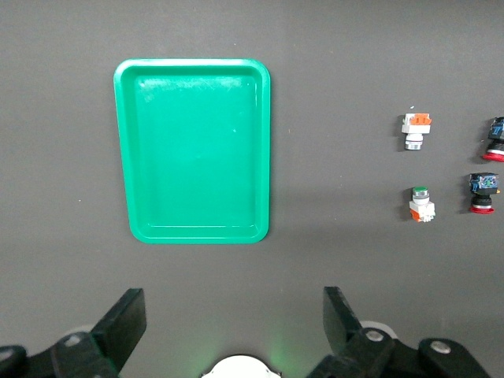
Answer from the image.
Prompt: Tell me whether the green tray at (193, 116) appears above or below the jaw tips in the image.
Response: above

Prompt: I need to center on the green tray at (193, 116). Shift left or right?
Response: left

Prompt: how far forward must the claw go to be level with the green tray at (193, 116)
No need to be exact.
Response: 40cm

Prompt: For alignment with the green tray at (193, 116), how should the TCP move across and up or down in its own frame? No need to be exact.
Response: left 10cm and up 17cm

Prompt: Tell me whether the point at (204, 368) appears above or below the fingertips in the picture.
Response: below

